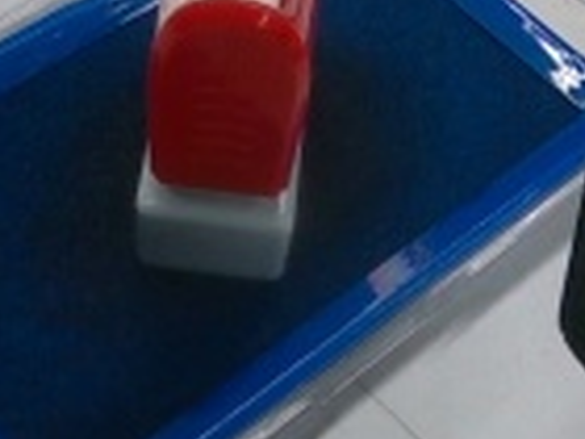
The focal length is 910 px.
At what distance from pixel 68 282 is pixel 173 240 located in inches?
0.71

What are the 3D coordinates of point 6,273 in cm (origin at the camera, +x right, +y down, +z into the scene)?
(-4.6, 0.9, 14.1)

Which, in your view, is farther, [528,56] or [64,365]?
[528,56]

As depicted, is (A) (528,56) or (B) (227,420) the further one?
(A) (528,56)

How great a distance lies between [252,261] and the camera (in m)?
0.14

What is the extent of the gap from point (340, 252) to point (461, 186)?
0.085ft

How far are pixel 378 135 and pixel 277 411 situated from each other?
54 millimetres

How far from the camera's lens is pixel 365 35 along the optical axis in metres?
0.18

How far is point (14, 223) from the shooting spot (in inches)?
5.72

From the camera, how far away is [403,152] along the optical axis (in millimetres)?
162

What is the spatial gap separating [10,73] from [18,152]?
0.66 inches

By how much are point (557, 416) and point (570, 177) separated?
41 millimetres

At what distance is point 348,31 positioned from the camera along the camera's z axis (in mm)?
176

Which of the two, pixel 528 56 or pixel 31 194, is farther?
pixel 528 56

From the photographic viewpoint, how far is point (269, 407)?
13.6cm

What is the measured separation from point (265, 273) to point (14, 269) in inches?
1.58

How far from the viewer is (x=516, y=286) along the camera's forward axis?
0.17 meters

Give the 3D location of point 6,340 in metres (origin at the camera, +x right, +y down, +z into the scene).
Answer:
(-0.044, 0.019, 0.135)

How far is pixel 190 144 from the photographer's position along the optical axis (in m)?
0.13

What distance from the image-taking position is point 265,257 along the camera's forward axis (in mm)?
144

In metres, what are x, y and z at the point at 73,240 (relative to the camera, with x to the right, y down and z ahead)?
(-0.036, 0.003, 0.145)
